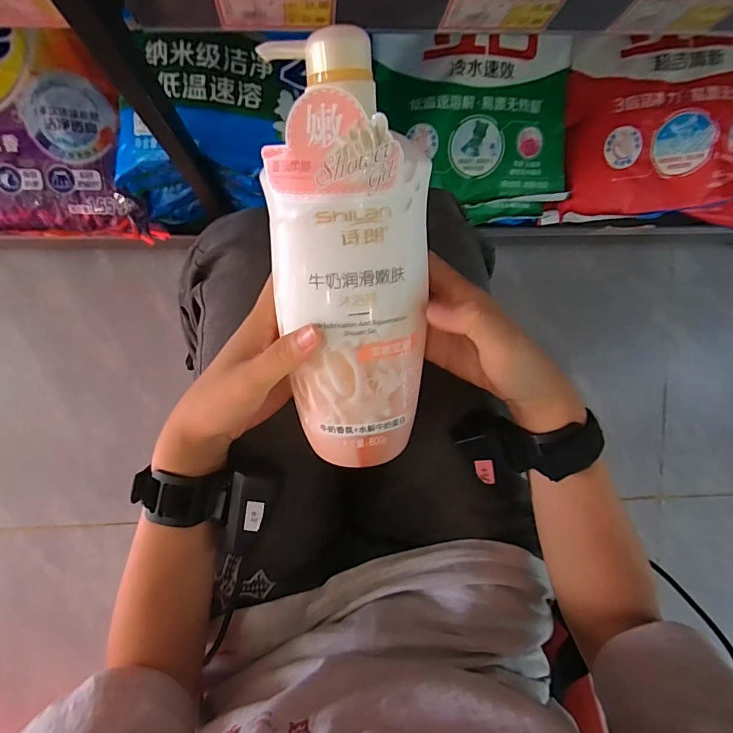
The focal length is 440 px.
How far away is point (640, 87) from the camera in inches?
23.55

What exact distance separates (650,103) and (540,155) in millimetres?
150

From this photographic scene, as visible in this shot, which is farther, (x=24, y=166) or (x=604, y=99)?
(x=604, y=99)

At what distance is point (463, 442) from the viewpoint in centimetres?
32.6

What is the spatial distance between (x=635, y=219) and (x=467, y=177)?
0.27 metres

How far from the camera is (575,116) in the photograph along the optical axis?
602mm

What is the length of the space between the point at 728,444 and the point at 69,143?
1.15m

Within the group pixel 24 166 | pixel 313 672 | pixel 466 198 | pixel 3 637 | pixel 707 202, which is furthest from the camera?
pixel 3 637

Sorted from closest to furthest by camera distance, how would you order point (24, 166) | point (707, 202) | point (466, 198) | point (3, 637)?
point (24, 166)
point (466, 198)
point (707, 202)
point (3, 637)

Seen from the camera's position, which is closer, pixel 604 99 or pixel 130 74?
pixel 130 74

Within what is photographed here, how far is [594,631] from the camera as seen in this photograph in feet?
1.09

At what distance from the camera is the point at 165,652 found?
0.29 m

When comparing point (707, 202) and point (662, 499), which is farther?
point (662, 499)

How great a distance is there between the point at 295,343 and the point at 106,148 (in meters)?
0.38

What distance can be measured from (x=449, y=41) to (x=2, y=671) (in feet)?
4.06

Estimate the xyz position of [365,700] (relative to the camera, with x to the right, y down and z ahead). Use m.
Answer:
(-0.001, 0.193, 0.240)

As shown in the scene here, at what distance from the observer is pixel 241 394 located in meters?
0.25

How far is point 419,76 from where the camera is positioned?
557mm

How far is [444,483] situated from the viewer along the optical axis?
363 mm

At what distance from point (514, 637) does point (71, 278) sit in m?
0.81

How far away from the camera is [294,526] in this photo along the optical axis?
361 mm

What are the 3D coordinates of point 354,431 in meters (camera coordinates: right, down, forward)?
(-0.009, 0.041, 0.271)

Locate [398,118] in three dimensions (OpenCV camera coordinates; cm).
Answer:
(3.4, -29.0, 54.7)
